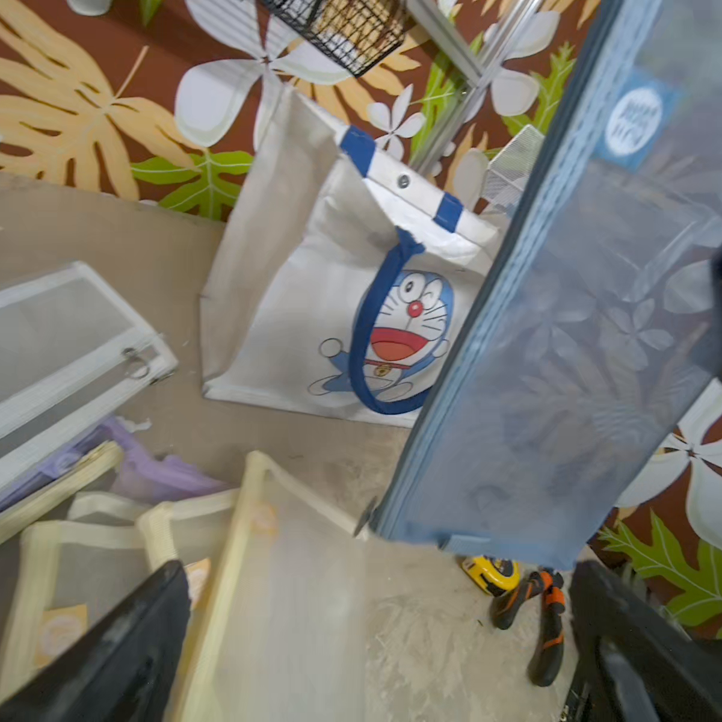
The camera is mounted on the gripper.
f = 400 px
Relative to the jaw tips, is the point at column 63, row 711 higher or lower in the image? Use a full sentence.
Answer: The point at column 63, row 711 is lower in the image.
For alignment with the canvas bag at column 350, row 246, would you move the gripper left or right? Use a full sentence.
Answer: The lateral correction needed for the canvas bag at column 350, row 246 is to the left.
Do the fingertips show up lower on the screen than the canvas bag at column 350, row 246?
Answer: Yes.
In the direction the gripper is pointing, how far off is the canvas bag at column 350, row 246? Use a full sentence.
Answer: Depth-wise, along the approach, the canvas bag at column 350, row 246 lies in front of the fingers by 268 mm.
